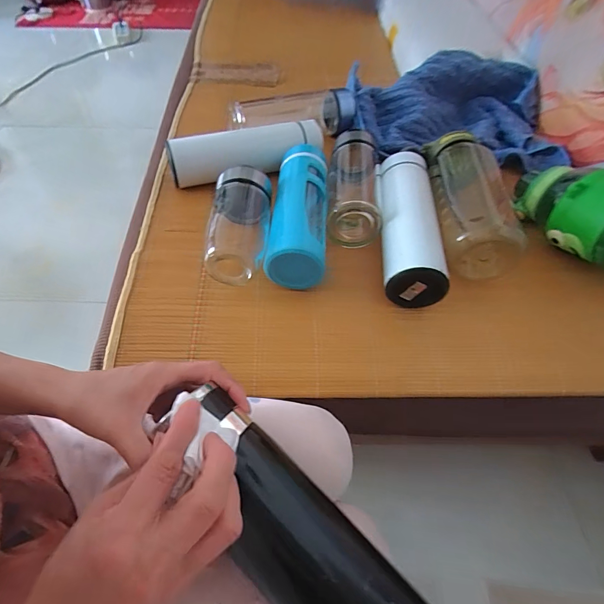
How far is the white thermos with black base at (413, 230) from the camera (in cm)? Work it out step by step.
Edges: (408, 151), (417, 308)
Actual size ≈ 19.4 cm
Apparent size = √((417 − 408)² + (308 − 151)²) = 157 px
Focal length ≈ 360 px
Depth = focal length × actual size ÷ apparent size = 360 × 19.4 ÷ 157 = 44.5 cm
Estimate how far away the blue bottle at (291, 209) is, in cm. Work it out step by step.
Edges: (297, 144), (293, 290)
Actual size ≈ 18.3 cm
Apparent size = √((297 − 293)² + (290 − 144)²) = 146 px
Depth = focal length × actual size ÷ apparent size = 360 × 18.3 ÷ 146 = 45.1 cm
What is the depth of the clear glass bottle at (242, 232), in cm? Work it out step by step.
Edges: (251, 167), (226, 284)
Actual size ≈ 14.6 cm
Apparent size = √((251 − 226)² + (284 − 167)²) = 120 px
Depth = focal length × actual size ÷ apparent size = 360 × 14.6 ÷ 120 = 43.8 cm
